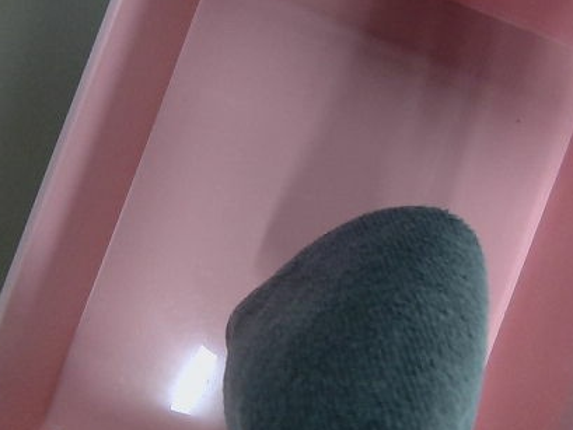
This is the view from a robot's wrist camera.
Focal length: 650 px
Q: Taking depth into account, what's the distance between the spot at [545, 350] and the spot at [268, 388]? Give it in inches. Number only.
A: 7.6
Q: Out of the spot at [2, 311] and the spot at [327, 73], which one is the farther away?
A: spot at [327, 73]
Q: Give the depth of the spot at [460, 7] relative to the camera. Give it in inches. Number only.
A: 14.2
Q: Need the farther of the spot at [545, 350] and the spot at [268, 388] from the camera.
A: spot at [545, 350]
